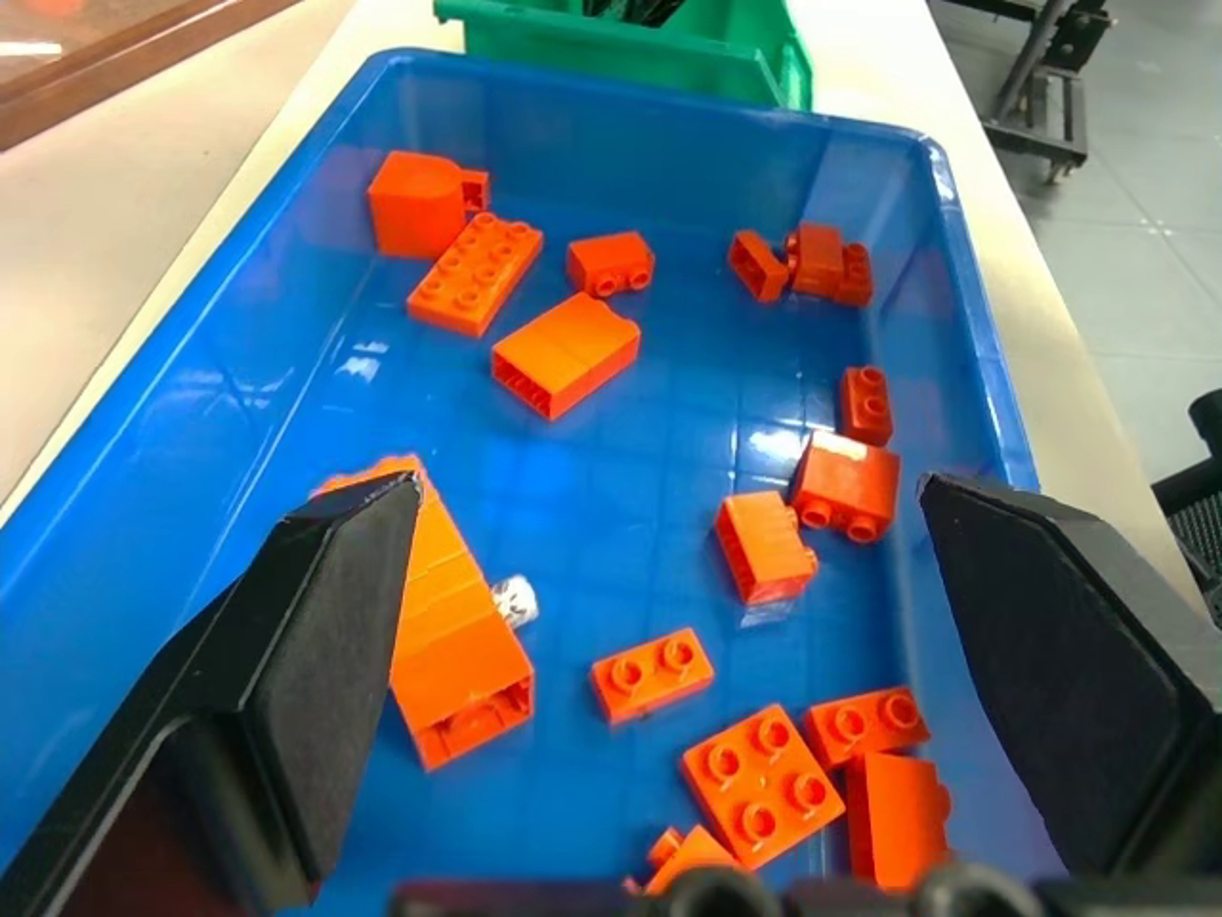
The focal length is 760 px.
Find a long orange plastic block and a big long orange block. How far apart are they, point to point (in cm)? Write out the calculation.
Long orange plastic block: pixel (760, 788), depth ~ 16.8 cm
Big long orange block: pixel (558, 358), depth ~ 24.6 cm
Gap in the image plane ~ 11.8 cm
Depth gap = 24.6 - 16.8 = 7.8 cm
Distance = sqrt(gap in the image plane**2 + depth gap**2) = sqrt(11.8**2 + 7.8**2) = 14.1 cm
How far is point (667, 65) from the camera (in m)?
0.307
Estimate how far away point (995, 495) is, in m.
0.083
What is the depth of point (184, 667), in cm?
6.1
